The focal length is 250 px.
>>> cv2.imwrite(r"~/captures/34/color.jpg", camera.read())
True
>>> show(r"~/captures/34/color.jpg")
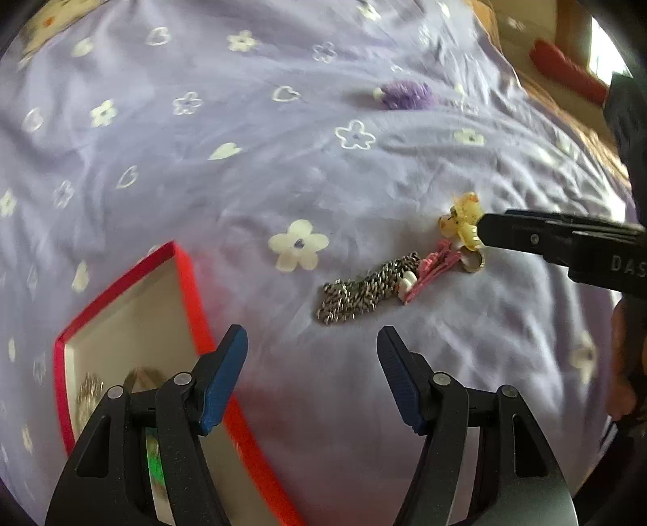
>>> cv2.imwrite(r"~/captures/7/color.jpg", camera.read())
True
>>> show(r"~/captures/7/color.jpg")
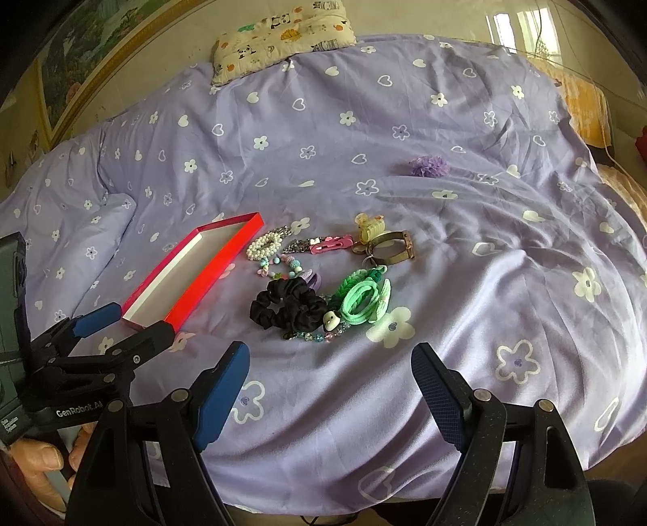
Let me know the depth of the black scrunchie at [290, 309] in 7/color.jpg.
9.1in
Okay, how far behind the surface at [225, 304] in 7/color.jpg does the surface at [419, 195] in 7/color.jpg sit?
3.0in
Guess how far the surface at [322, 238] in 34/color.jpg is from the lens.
7.2in
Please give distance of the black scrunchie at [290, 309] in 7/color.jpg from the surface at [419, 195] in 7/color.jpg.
11.2in
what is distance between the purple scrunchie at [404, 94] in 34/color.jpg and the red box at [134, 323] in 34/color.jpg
15.4in
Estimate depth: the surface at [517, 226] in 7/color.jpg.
10.1in
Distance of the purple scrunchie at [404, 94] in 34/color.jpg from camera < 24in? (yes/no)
yes
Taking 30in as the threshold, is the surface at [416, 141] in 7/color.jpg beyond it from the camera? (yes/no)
no
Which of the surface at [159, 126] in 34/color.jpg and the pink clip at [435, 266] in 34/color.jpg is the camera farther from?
the surface at [159, 126] in 34/color.jpg
